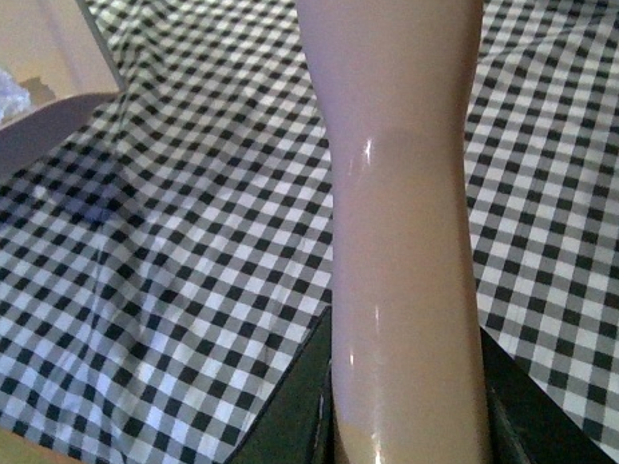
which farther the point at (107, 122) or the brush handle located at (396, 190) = the point at (107, 122)
